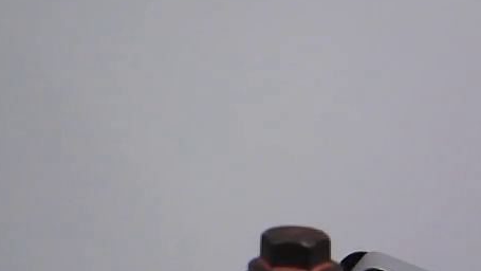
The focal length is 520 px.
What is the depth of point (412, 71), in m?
0.620
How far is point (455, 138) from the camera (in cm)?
62.7
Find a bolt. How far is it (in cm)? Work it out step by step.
Position in the image: (295, 249)
Endpoints: (261, 244), (330, 250)
Size in the image = sqrt((330 - 261)**2 + (250 - 244)**2) = 69 px
Real size ~ 1.5 cm
Depth = focal length * real size / size in the image = 520 * 1.5 / 69 = 11.3 cm
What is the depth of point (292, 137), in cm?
66.6
